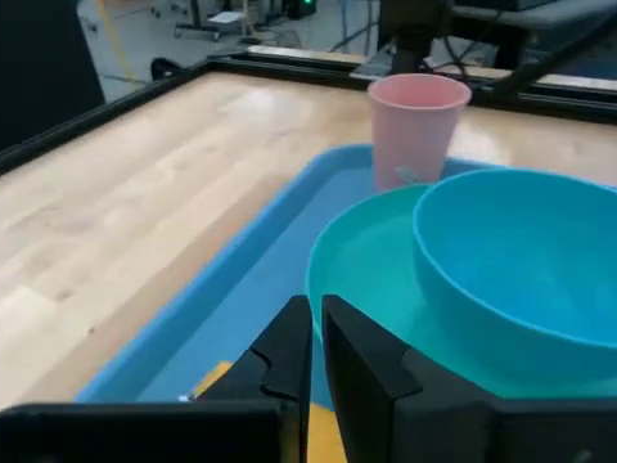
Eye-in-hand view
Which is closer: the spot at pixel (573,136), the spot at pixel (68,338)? the spot at pixel (68,338)
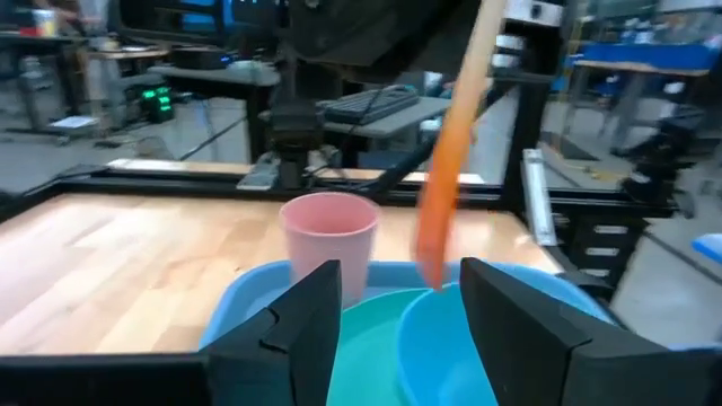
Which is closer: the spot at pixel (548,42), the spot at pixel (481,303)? the spot at pixel (481,303)
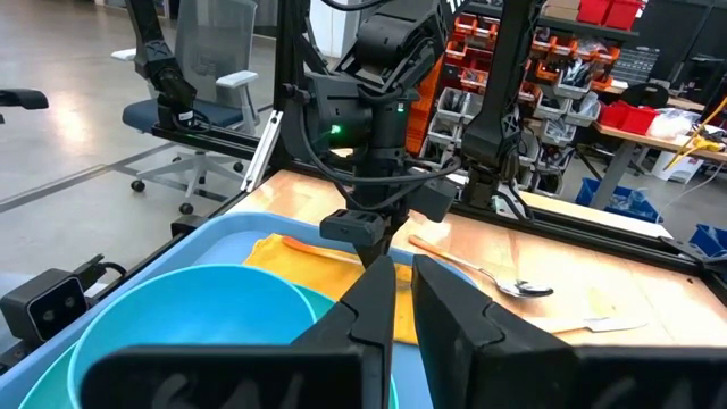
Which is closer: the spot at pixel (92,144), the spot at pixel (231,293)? the spot at pixel (231,293)
